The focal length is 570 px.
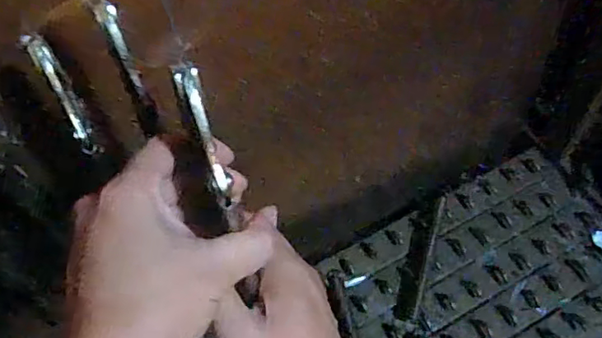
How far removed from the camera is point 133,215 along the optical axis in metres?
0.29

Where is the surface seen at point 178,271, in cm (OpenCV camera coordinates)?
(-6.2, 5.2, 28.8)

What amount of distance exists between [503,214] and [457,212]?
7.4 centimetres

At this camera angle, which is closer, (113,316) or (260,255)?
(113,316)

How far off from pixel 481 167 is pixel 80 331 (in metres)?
0.75

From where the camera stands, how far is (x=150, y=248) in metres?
0.29

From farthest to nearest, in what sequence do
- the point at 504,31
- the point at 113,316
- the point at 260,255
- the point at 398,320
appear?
the point at 504,31 → the point at 398,320 → the point at 260,255 → the point at 113,316

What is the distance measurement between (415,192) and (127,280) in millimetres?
652

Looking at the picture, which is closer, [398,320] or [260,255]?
[260,255]

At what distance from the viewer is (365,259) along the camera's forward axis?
2.757 feet

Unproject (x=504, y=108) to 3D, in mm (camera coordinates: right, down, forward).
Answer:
(327, -98, 900)

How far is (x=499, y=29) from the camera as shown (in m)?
0.87

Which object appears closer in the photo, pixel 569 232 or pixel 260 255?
pixel 260 255

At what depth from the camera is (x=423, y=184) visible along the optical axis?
88.0cm

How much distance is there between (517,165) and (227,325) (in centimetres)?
71.4

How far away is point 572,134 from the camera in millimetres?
875

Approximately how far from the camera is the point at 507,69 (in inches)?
34.81

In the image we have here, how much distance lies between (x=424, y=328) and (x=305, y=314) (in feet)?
1.58

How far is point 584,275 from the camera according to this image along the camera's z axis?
2.663 feet

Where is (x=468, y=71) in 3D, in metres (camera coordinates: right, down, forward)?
(0.267, -0.155, 0.896)

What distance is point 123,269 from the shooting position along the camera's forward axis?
280mm

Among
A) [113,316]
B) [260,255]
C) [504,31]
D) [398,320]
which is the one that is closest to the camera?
[113,316]

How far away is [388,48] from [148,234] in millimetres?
666
